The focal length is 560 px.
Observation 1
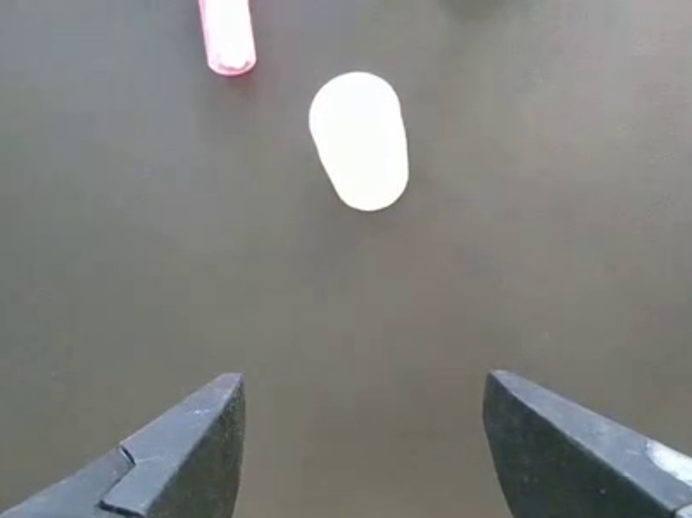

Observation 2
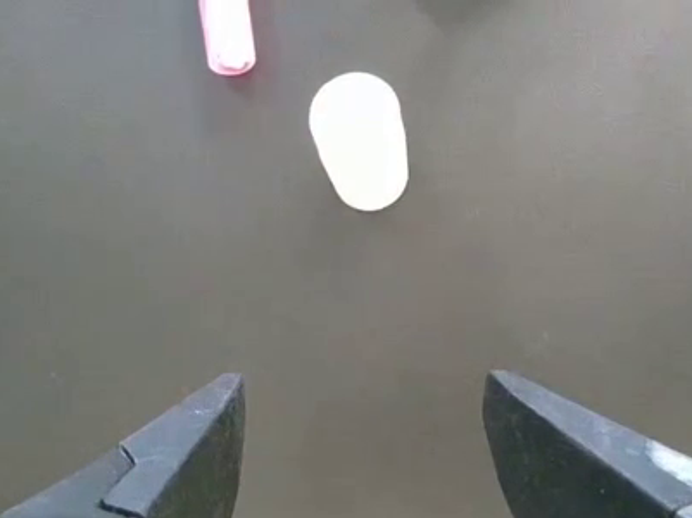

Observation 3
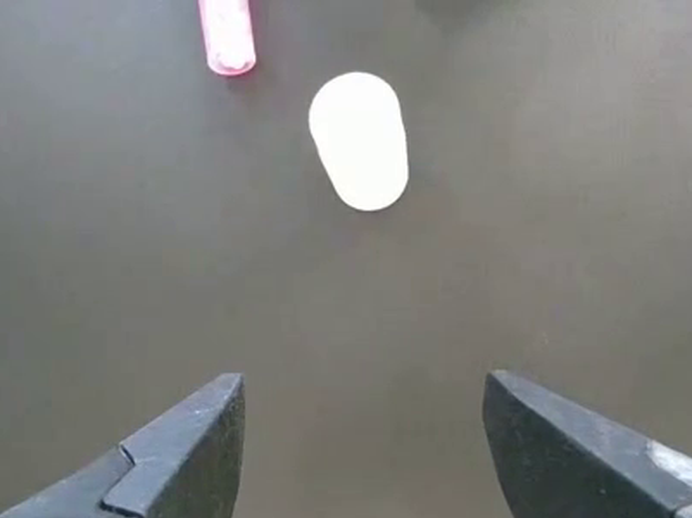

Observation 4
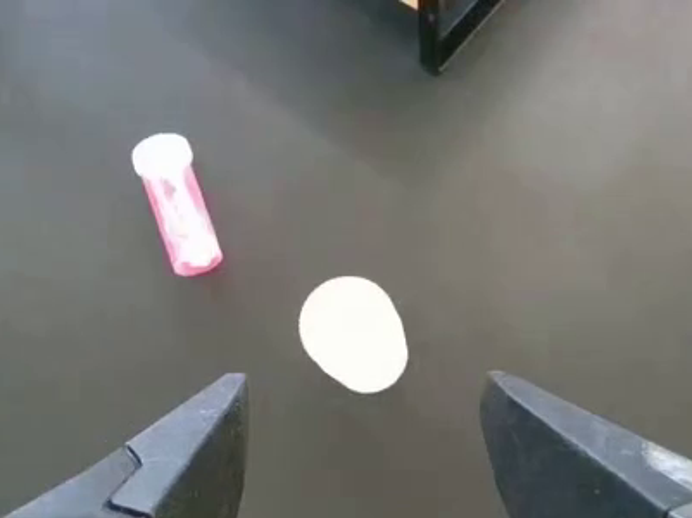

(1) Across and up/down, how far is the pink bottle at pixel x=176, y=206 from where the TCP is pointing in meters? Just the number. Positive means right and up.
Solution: (-0.079, 0.011)
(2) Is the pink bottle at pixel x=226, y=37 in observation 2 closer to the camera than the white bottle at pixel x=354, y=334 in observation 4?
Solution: Nope.
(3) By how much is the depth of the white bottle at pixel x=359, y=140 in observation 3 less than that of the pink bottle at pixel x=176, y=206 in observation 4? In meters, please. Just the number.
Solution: 0.062
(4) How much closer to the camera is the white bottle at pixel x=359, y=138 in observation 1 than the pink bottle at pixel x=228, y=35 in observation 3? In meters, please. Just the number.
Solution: 0.064
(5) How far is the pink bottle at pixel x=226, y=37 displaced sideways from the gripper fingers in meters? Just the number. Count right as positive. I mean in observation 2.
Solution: -0.057
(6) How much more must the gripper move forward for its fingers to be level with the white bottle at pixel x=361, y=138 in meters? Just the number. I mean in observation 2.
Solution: 0.106
